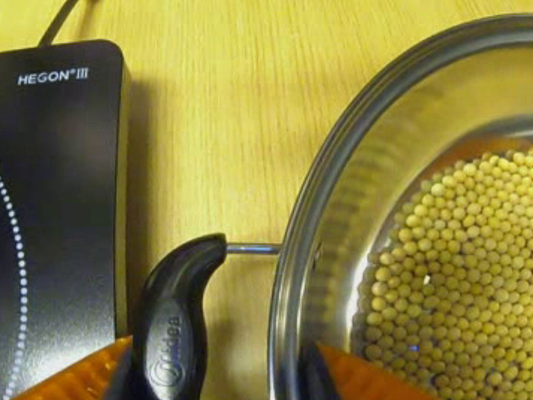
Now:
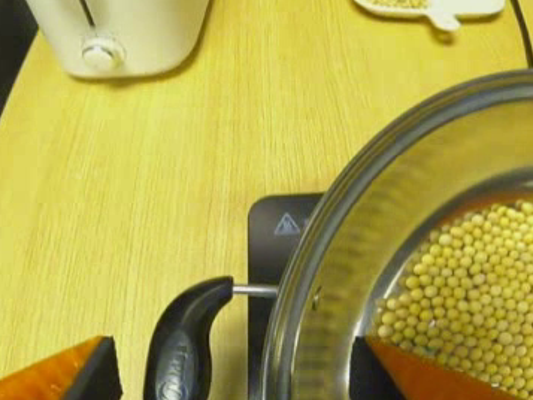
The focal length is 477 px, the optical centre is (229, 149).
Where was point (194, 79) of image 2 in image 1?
out of view
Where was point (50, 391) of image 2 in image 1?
on the gripper
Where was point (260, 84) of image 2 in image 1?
out of view
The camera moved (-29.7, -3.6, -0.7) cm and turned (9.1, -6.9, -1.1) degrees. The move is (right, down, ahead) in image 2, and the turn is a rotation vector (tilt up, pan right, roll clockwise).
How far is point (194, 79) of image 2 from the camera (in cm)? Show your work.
Same point in image 1: out of view, so can't triangulate
Estimated depth ≈ 38.3 cm
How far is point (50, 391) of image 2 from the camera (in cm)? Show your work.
Same point in image 1: it moves with the camera, so can't triangulate
Estimated depth ≈ 10.4 cm
